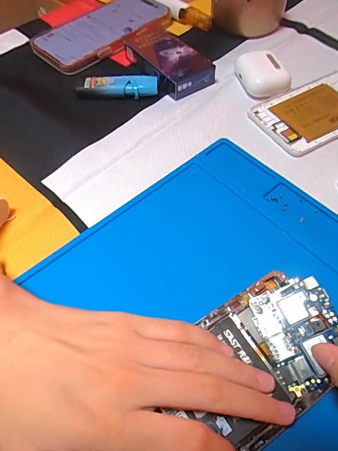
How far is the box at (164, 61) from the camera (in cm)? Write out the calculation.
Endpoints: (143, 32), (203, 88)
True size ≈ 8.8 cm
Size in the image = √((203 - 143)² + (88 - 32)²) = 82 px
Focal length ≈ 320 px
Depth = focal length · true size / size in the image = 320 · 8.8 / 82 = 34.3 cm
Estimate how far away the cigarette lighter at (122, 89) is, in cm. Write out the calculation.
Endpoints: (75, 88), (158, 88)
True size ≈ 8.4 cm
Size in the image = 158 - 75 = 83 px
Depth = focal length · true size / size in the image = 320 · 8.4 / 83 = 32.4 cm
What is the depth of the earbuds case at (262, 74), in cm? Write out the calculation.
Endpoints: (235, 74), (289, 74)
True size ≈ 5.6 cm
Size in the image = 289 - 235 = 54 px
Depth = focal length · true size / size in the image = 320 · 5.6 / 54 = 33.2 cm
